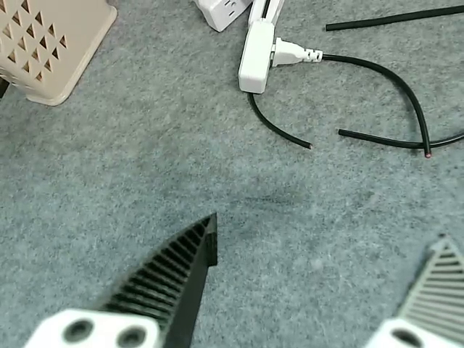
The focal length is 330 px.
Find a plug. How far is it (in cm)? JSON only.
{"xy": [293, 53], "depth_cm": 25.2}
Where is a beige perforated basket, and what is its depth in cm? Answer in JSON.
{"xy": [51, 43], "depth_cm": 32.8}
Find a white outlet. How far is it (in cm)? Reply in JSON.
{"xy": [255, 61], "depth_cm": 24.3}
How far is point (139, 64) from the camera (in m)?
0.34
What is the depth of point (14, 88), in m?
0.40
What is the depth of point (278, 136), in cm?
24.8
